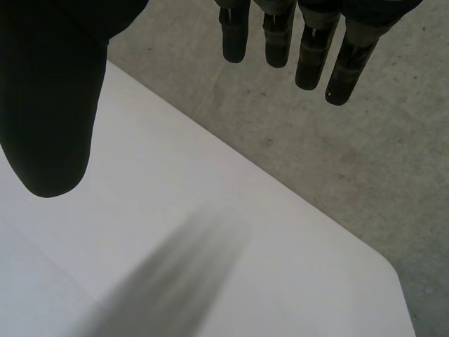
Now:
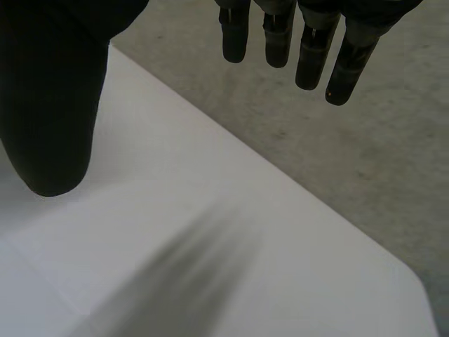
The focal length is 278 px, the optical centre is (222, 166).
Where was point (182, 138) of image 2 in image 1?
[178, 149]
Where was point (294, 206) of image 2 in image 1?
[283, 207]
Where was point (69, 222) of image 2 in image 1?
[92, 235]
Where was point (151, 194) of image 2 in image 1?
[159, 205]
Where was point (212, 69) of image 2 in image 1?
[202, 81]
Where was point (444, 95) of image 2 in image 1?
[410, 106]
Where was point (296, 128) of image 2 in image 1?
[282, 135]
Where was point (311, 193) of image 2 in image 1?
[297, 194]
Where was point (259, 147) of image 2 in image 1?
[248, 153]
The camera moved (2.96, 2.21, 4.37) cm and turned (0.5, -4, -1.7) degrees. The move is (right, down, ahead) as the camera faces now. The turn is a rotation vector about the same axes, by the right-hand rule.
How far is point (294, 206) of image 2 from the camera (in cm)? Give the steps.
Match in image 1: (283, 207)
Lens distortion: small
With the camera's turn undone = (283, 207) rotated by (-0.5, 4, 1.7) degrees = (302, 212)
Parallax in x = 302 − 294 = 8 px, too small to triangulate
Depth by eye ≈ 57.4 cm
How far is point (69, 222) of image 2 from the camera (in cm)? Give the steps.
Match in image 1: (92, 235)
Lens distortion: small
With the camera's turn undone = (92, 235) rotated by (-0.5, 4, 1.7) degrees = (113, 232)
Parallax in x = 113 − 69 = 44 px
Pixels from centre = 113 − 222 = -109 px
Depth = (focal length × move right − pixels from centre × move ahead) ÷ parallax = (278 × 2.96 − (-109) × 4.37) ÷ 44 = (822.88 − (-476.33)) ÷ 44 = 1299.21 ÷ 44 = 29.5 cm
